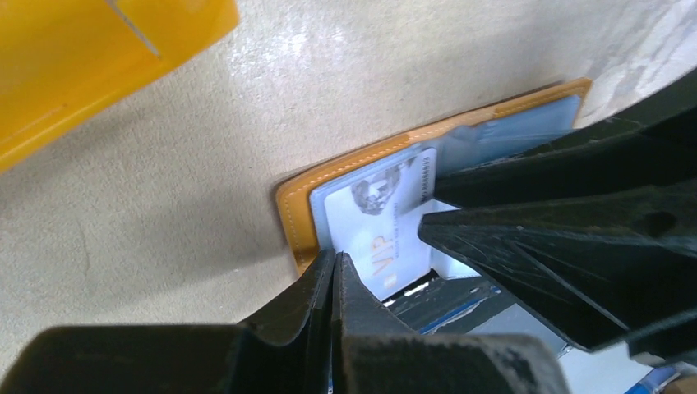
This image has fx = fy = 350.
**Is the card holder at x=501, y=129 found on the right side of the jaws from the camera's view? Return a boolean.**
true

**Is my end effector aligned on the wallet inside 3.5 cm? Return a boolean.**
true

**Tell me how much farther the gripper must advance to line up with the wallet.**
Looks like 1.5 cm.

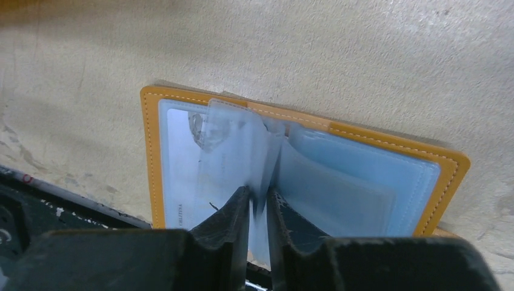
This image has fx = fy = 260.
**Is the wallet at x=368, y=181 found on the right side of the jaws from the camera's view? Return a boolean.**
true

